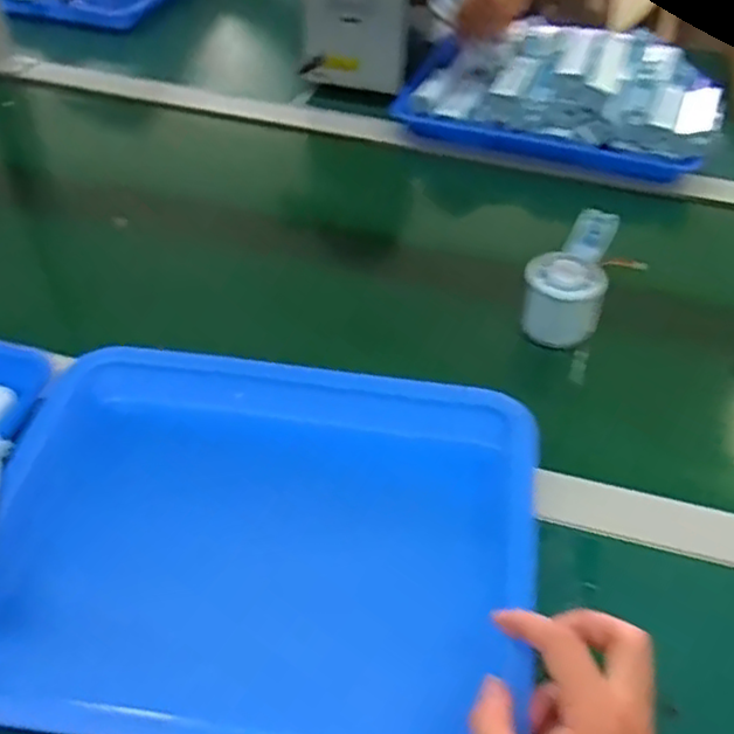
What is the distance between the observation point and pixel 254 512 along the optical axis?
56.9cm

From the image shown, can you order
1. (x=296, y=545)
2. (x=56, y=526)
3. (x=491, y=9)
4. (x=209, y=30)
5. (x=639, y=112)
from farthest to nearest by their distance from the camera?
(x=209, y=30)
(x=491, y=9)
(x=639, y=112)
(x=296, y=545)
(x=56, y=526)

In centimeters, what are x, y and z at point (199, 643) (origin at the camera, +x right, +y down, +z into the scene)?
(-11.8, 19.6, 55.5)

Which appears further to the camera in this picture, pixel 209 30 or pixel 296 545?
pixel 209 30

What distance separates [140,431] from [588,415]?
23.07 inches

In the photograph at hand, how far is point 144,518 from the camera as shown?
547 mm

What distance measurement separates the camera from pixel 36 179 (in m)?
1.035

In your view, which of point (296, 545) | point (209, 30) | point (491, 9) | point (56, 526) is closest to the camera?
point (56, 526)

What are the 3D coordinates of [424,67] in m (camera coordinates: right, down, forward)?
(0.071, -0.364, 0.959)

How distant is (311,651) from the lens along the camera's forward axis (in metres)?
0.564

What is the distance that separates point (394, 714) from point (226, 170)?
86.7cm

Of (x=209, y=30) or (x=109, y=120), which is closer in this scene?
(x=109, y=120)

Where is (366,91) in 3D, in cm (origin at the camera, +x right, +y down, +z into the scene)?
(0.0, -32.7, 94.0)

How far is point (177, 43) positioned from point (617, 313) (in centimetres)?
74.5

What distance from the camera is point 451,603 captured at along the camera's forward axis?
55.3cm

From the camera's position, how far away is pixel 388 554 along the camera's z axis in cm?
56.7

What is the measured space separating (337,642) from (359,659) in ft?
0.067

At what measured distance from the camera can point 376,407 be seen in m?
0.559

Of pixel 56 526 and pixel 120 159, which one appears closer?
pixel 56 526

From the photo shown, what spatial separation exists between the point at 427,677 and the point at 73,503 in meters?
0.269

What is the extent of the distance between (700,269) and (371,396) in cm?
49.6

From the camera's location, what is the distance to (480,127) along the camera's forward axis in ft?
2.804

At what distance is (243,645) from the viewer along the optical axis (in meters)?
0.562
